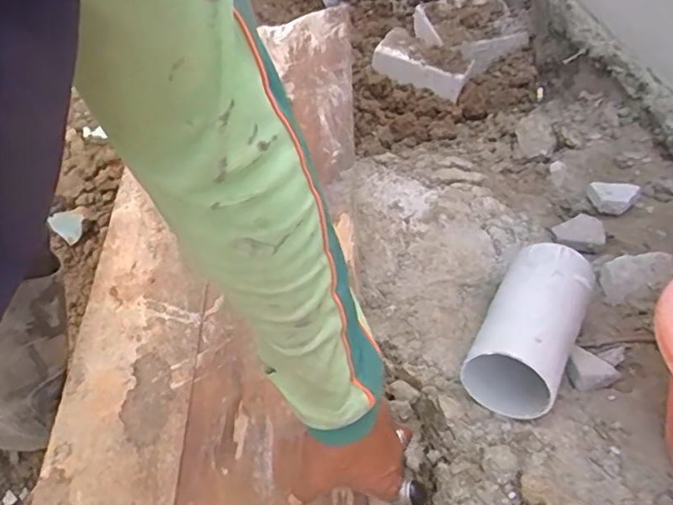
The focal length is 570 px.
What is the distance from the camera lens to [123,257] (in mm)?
797

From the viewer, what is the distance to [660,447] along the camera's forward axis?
0.591 m

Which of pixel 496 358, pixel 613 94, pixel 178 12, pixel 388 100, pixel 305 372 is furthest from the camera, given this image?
pixel 388 100

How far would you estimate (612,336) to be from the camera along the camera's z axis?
696 mm

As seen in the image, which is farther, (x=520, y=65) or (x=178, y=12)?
(x=520, y=65)

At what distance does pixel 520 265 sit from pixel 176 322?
418 mm

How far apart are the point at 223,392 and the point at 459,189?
1.420 feet

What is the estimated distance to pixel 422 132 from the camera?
114.0 cm

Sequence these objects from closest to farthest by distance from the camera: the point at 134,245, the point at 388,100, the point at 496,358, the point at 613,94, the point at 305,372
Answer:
the point at 305,372
the point at 496,358
the point at 134,245
the point at 613,94
the point at 388,100

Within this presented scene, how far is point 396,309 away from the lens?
72.0 centimetres

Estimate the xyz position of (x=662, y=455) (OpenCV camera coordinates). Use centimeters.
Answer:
(31.7, 19.8, 58.4)

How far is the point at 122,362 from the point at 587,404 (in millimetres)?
537

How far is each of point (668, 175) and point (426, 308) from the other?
17.48 inches

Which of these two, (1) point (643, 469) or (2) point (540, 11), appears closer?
(1) point (643, 469)

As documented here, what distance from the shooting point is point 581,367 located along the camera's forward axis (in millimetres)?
646

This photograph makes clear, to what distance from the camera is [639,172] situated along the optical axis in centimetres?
89.9

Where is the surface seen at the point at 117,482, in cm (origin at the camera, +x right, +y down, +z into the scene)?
(-24.0, 25.1, 61.4)

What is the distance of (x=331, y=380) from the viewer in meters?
0.411

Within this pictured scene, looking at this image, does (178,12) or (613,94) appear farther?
(613,94)

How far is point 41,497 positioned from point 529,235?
2.205 feet

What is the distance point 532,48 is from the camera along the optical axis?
1.255 m

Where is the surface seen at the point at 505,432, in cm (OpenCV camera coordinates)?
(17.0, 18.2, 59.1)

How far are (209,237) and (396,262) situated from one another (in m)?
0.451
